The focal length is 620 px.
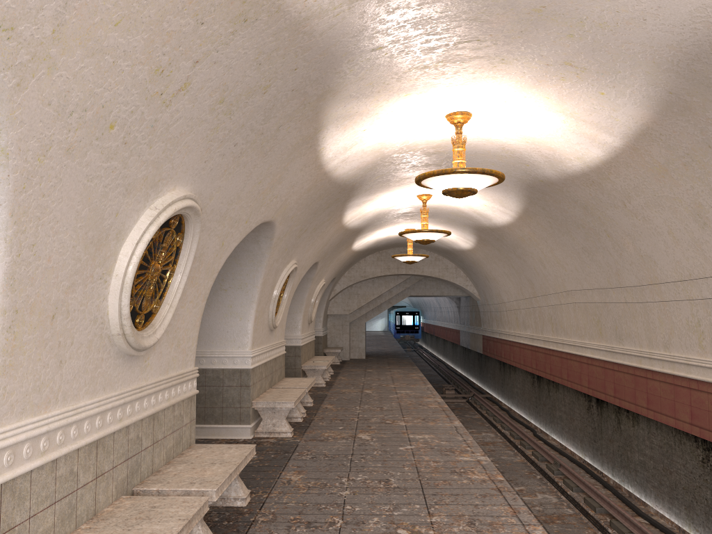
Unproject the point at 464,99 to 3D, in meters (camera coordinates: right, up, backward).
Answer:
(1.14, 1.77, -6.52)

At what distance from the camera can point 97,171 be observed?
10.5ft

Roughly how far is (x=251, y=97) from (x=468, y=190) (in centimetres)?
318

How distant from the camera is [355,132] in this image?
672 centimetres

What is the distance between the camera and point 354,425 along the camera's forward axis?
9624 mm

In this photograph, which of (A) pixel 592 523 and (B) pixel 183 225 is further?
(A) pixel 592 523

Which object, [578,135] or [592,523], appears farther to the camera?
[592,523]

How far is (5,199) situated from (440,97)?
4.70m

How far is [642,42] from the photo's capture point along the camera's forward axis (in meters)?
4.71

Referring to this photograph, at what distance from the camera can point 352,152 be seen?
7.43m

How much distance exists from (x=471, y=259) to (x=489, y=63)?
1289cm

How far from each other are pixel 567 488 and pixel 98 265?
862 centimetres

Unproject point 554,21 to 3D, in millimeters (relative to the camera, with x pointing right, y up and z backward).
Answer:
(1523, 1880, -4729)

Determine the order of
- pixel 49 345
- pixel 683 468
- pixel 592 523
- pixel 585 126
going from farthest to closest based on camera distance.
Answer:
1. pixel 592 523
2. pixel 683 468
3. pixel 585 126
4. pixel 49 345

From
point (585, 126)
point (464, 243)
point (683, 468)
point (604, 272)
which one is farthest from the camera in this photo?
point (464, 243)

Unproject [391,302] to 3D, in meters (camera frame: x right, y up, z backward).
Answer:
(1.35, -1.38, -23.69)

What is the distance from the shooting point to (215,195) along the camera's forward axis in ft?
16.6

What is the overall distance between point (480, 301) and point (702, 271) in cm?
1462

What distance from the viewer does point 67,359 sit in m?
3.47

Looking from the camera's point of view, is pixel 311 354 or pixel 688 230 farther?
pixel 311 354

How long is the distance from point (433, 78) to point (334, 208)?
442cm

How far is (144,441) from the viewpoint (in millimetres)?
4672

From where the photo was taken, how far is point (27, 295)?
2976 mm
